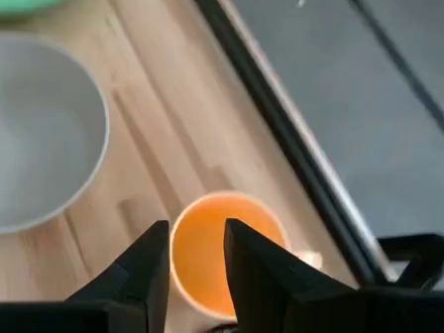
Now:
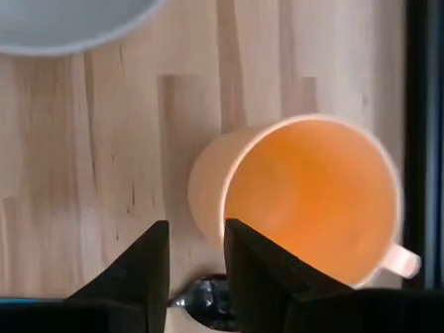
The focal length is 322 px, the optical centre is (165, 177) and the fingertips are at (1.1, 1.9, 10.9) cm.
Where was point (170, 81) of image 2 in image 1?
[124, 204]
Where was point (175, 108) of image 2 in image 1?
[133, 218]
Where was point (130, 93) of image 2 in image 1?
[101, 224]
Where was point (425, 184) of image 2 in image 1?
[326, 207]
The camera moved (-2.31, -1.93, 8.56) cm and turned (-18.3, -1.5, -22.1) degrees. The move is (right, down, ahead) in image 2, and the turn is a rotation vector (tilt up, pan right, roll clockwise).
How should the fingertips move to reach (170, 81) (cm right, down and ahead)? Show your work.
Match in image 1: (124, 204)
Lens distortion: small
With the camera's turn undone = (124, 204) rotated by (18.3, 1.5, 22.1) degrees = (144, 86)
Disparity in x = 144 - 170 = -26 px
Pixels from centre = 144 - 165 = -21 px
Depth = (focal length * move right - pixels from centre * move ahead) / disparity = (322 * (-2.31) - (-21) * 8.56) / (-26) = (-743.82 - (-179.76)) / (-26) = -564.06 / (-26) = 21.7 cm
Right of the camera = (x - centre x) * depth / focal length = (170 - 165) * 21.7 / 322 = 0.3 cm
Down from the camera = (y - centre y) * depth / focal length = (81 - 177) * 21.7 / 322 = -6.5 cm
From the fingertips = (right, down, depth) - fingertips = (0.3, -6.5, 21.7) - (1.1, 1.9, 10.9) = (-0.8, -8.4, 10.8) cm
Between the fingers? no
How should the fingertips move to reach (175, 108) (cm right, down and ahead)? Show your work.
Match in image 1: (133, 218)
Lens distortion: small
With the camera's turn undone = (133, 218) rotated by (18.3, 1.5, 22.1) degrees = (148, 103)
Disparity in x = 148 - 175 = -27 px
Pixels from centre = 148 - 165 = -17 px
Depth = (focal length * move right - pixels from centre * move ahead) / disparity = (322 * (-2.31) - (-17) * 8.56) / (-27) = (-743.82 - (-145.52)) / (-27) = -598.3 / (-27) = 22.2 cm
Right of the camera = (x - centre x) * depth / focal length = (175 - 165) * 22.2 / 322 = 0.7 cm
Down from the camera = (y - centre y) * depth / focal length = (108 - 177) * 22.2 / 322 = -4.8 cm
From the fingertips = (right, down, depth) - fingertips = (0.7, -4.8, 22.2) - (1.1, 1.9, 10.9) = (-0.4, -6.7, 11.3) cm
Between the fingers? no
